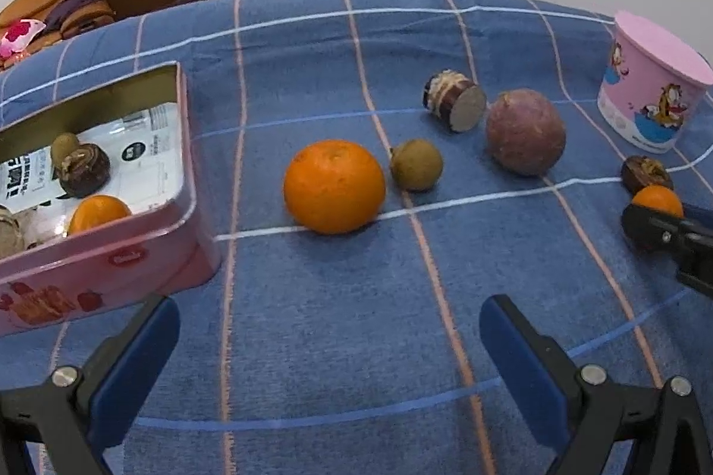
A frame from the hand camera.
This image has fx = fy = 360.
Operator: Camera-to-pink tin box @ <161, 250> range? No need to be exact.
Robot: 13 centimeters
Operator: The orange @ <333, 186> width? No need to be exact.
Robot: 5 centimeters
Operator: How wide is the kiwi @ <415, 161> from the gripper's point of view? No need to be exact.
Robot: 3 centimeters
Operator: How much distance separates the camera from the orange @ <333, 186>? No need to be exact.
Robot: 15 centimeters
